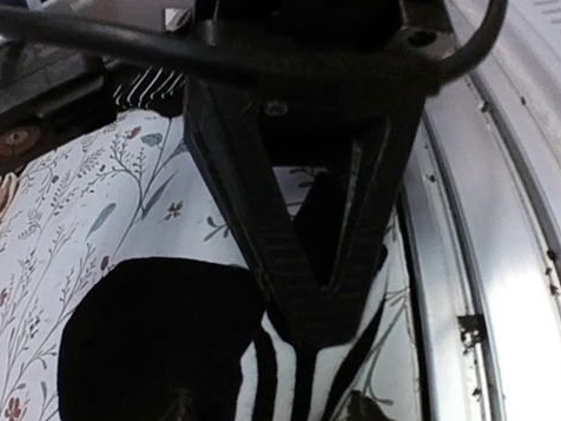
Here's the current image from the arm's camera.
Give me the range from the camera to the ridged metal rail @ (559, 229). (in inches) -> 4
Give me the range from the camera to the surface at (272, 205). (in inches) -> 4
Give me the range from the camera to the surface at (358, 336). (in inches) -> 4
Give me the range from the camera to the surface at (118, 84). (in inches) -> 4
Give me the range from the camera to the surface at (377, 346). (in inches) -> 4
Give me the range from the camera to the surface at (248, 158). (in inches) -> 4
